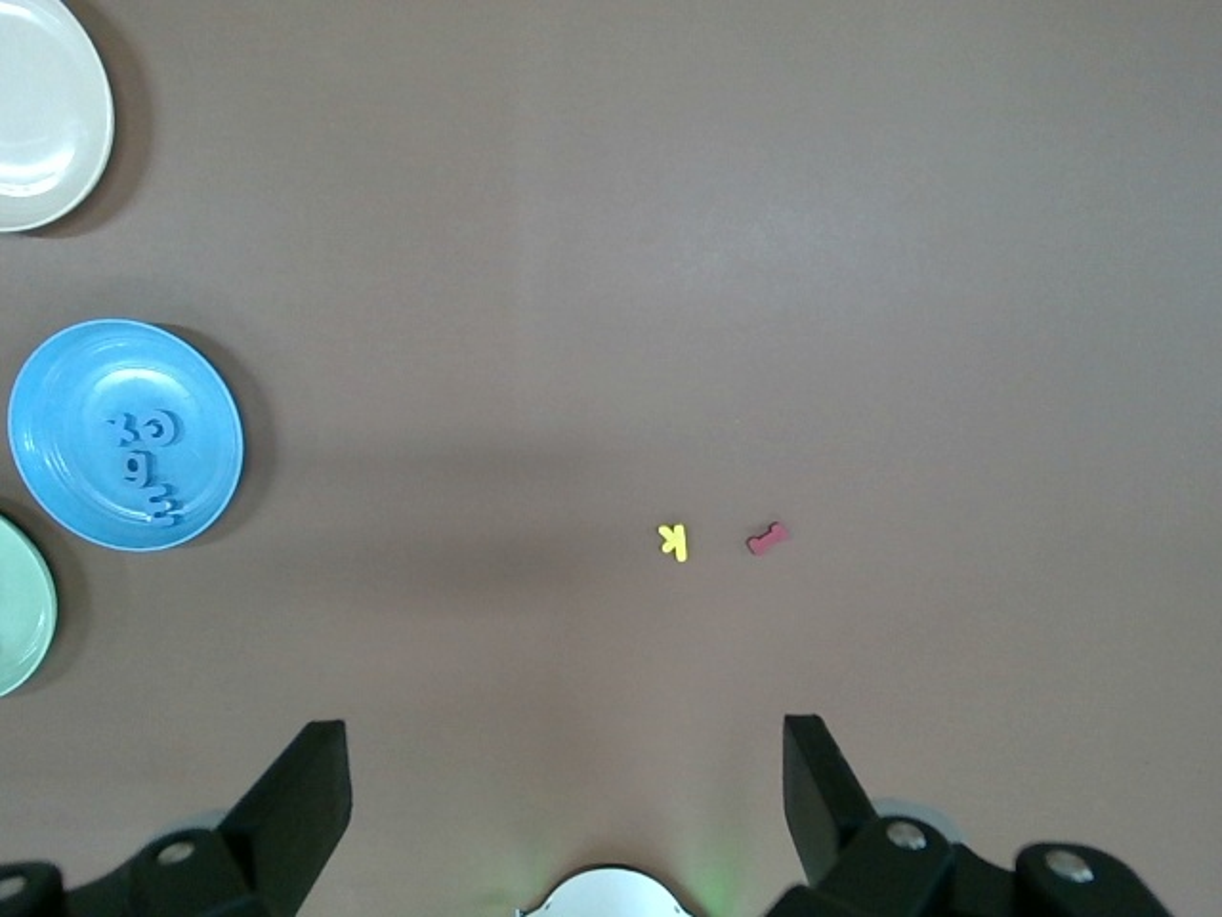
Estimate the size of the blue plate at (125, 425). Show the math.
Actual size ≈ 19.5 cm
Edge pixels: (39, 348), (210, 520)
Size in pixels = √((210 - 39)² + (520 - 348)²) = 243 px
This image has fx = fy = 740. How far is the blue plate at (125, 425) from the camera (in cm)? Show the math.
Depth = focal length × actual size / size in pixels = 740 × 19.5 / 243 = 59.4 cm
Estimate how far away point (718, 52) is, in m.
0.58
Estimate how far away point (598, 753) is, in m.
0.69
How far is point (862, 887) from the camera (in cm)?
9.3
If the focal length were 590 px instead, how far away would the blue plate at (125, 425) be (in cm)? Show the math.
Depth = focal length × actual size / size in pixels = 590 × 19.5 / 243 = 47.3 cm
